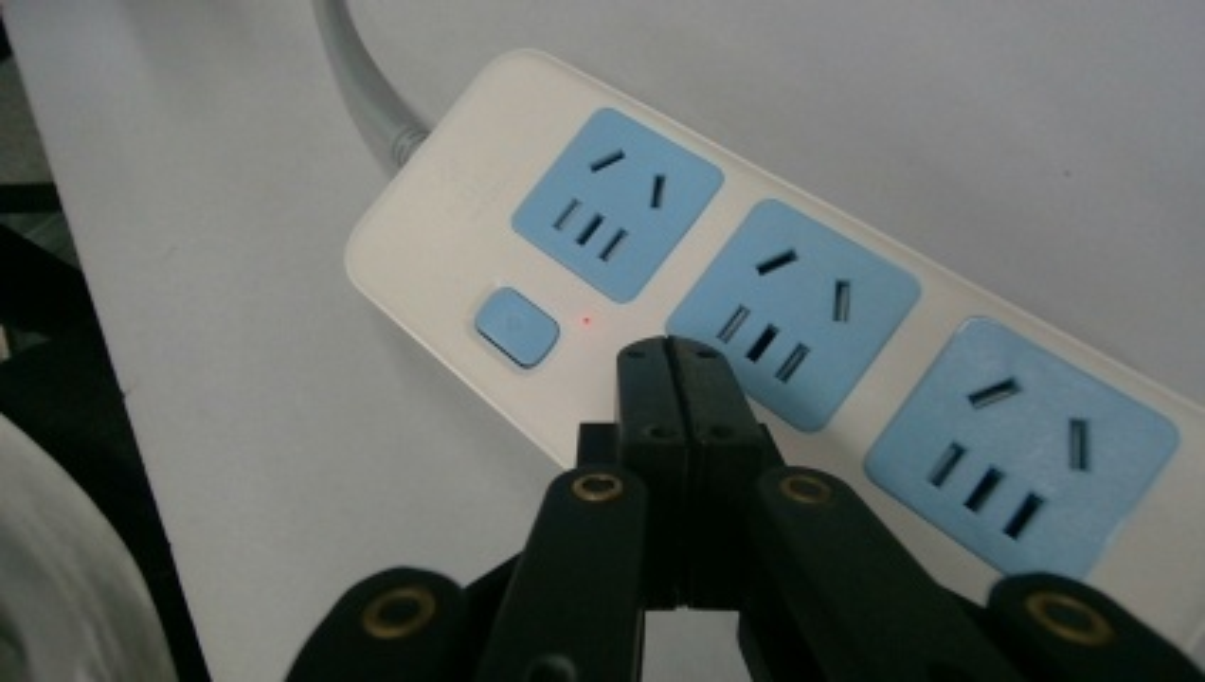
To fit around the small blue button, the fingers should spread 1.2 cm.
